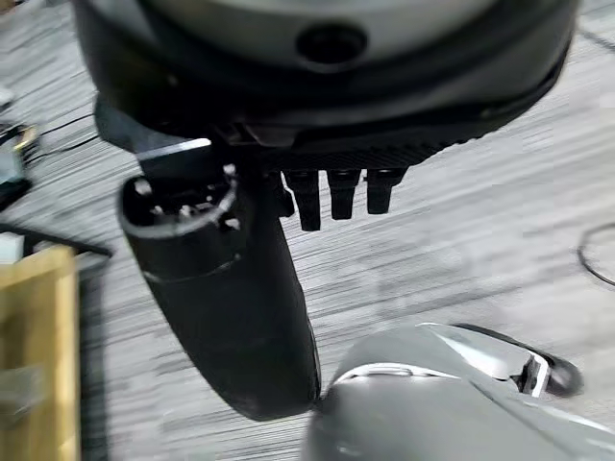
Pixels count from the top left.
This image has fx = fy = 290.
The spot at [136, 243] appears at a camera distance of 54mm.
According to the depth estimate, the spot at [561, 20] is 39mm from the camera.
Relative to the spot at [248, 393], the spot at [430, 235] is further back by 520mm.
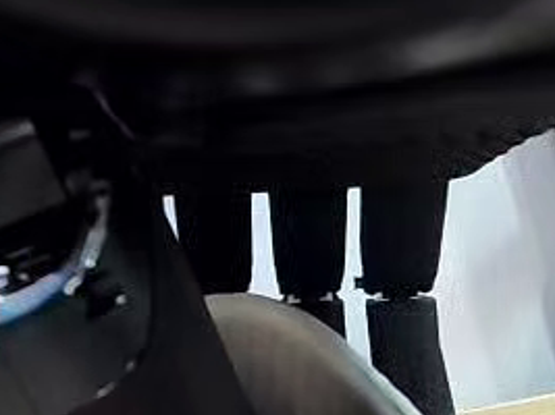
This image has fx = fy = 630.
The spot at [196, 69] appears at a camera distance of 54mm.
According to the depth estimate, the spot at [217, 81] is 56mm from the camera.
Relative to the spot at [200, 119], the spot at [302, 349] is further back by 26mm.
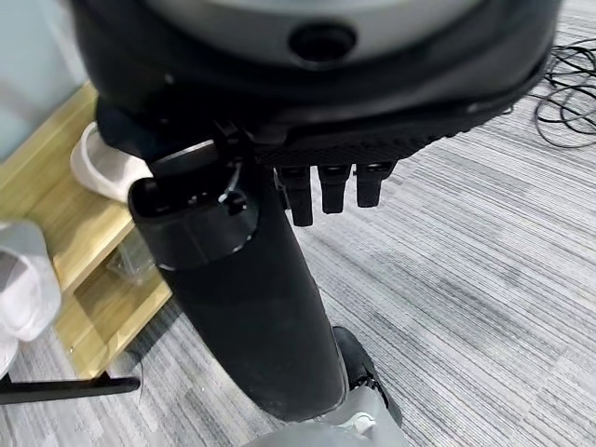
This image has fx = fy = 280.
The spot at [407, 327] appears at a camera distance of 523mm.
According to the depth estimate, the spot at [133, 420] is 583mm from the camera.
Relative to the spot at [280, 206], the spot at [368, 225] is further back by 562mm.
